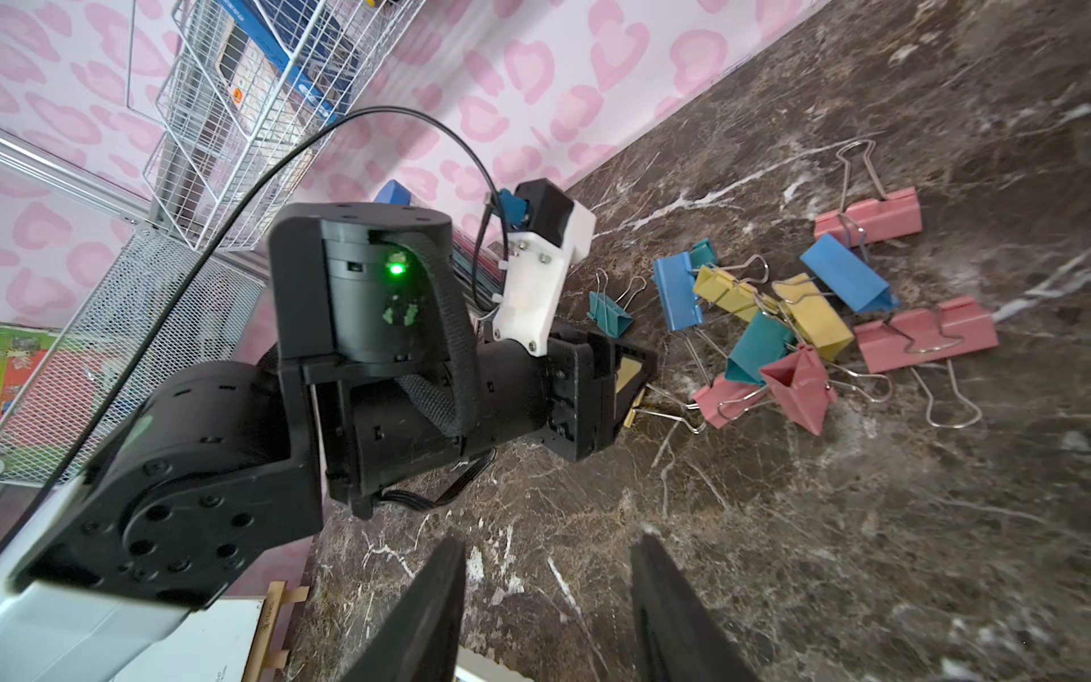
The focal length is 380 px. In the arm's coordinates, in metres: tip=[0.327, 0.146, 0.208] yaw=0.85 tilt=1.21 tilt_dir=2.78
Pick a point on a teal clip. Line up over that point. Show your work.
Teal clip: at (759, 349)
Spot straight below the gripper: (784, 597)
Gap right in the image: about 0.034 m (measured in the arm's xy plane; from this camera angle, the point appears left of the landing spot)
Gap up in the image: about 0.126 m
Image right, in the arm's axes = (cos(yaw), sin(yaw)) = (cos(0.85), sin(0.85)) = (0.660, 0.751)
Image up, in the arm's axes = (-sin(yaw), cos(yaw)) = (-0.751, 0.660)
Move = gap right * image right + gap up * image up = 0.034 * (0.660, 0.751) + 0.126 * (-0.751, 0.660) = (-0.072, 0.109) m
Target = tip + move = (0.327, 0.146) + (-0.072, 0.109) = (0.255, 0.255) m
Distance to move = sqrt((-0.072)^2 + 0.109^2) = 0.131 m
Already lined up (within 0.02 m)? 0.131 >= 0.02, so no
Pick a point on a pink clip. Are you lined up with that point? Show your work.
Pink clip: at (926, 335)
Spot straight below the gripper: (784, 597)
Gap right in the image: about 0.109 m
Gap up in the image: about 0.106 m
Image right, in the arm's axes = (cos(yaw), sin(yaw)) = (cos(0.85), sin(0.85)) = (0.660, 0.751)
Image up, in the arm's axes = (-sin(yaw), cos(yaw)) = (-0.751, 0.660)
Move = gap right * image right + gap up * image up = 0.109 * (0.660, 0.751) + 0.106 * (-0.751, 0.660) = (-0.008, 0.152) m
Target = tip + move = (0.327, 0.146) + (-0.008, 0.152) = (0.319, 0.298) m
Distance to move = sqrt((-0.008)^2 + 0.152^2) = 0.152 m
Lined up (within 0.02 m)? 0.152 >= 0.02, so no
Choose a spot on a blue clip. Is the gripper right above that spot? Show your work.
Blue clip: at (831, 261)
Spot straight below the gripper: (784, 597)
Gap right in the image: about 0.088 m
Gap up in the image: about 0.162 m
Image right, in the arm's axes = (cos(yaw), sin(yaw)) = (cos(0.85), sin(0.85)) = (0.660, 0.751)
Image up, in the arm's axes = (-sin(yaw), cos(yaw)) = (-0.751, 0.660)
Move = gap right * image right + gap up * image up = 0.088 * (0.660, 0.751) + 0.162 * (-0.751, 0.660) = (-0.064, 0.173) m
Target = tip + move = (0.327, 0.146) + (-0.064, 0.173) = (0.263, 0.319) m
Distance to move = sqrt((-0.064)^2 + 0.173^2) = 0.184 m
Lined up (within 0.02 m)? 0.184 >= 0.02, so no
